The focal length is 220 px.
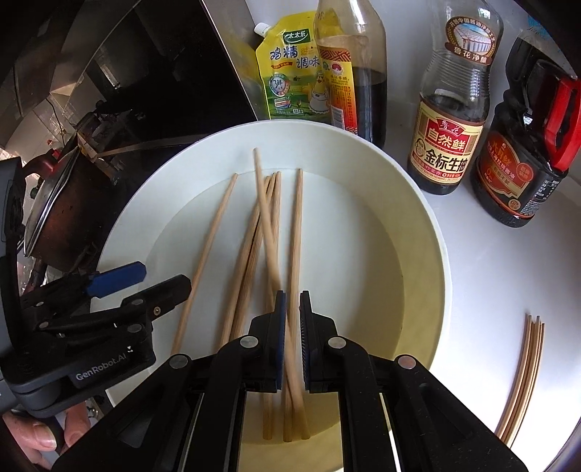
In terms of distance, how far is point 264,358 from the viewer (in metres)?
0.072

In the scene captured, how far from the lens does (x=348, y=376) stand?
0.059 meters

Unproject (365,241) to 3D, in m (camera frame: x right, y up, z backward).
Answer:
(0.059, 0.004, -0.171)

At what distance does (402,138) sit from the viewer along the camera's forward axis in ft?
0.793

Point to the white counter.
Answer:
(490,272)

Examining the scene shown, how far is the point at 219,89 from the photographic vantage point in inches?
9.37

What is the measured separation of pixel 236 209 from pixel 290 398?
0.175 meters

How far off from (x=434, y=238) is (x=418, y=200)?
0.083 ft

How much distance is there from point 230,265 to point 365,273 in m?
0.114

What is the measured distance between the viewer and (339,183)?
0.196 meters

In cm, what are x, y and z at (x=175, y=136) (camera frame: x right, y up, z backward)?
(-23.5, 22.5, -36.8)

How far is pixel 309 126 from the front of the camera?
0.168 meters

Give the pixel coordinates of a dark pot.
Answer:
[61, 217]

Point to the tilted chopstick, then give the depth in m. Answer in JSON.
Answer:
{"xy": [263, 203], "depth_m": 0.199}

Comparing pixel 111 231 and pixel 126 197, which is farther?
pixel 126 197

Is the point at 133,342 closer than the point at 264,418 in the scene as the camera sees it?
Yes

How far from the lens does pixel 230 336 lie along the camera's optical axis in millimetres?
159

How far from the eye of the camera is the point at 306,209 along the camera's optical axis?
19.6 cm

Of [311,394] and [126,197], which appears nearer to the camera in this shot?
[311,394]

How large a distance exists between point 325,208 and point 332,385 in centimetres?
15.2
